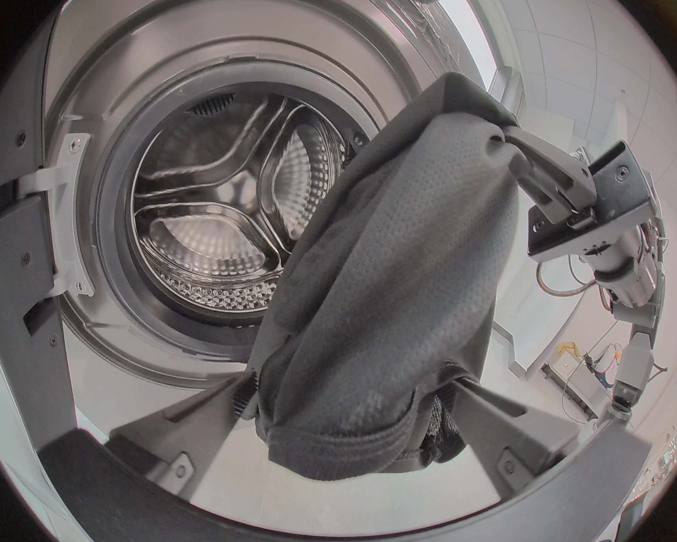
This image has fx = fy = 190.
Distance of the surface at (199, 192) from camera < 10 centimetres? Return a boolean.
false

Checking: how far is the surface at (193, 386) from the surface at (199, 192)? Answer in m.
It's about 0.353 metres.

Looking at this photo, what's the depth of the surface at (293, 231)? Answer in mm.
523 millimetres, roughly.

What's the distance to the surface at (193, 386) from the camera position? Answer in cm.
Roughly 19.8 centimetres from the viewpoint.

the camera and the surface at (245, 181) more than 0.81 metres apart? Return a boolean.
false

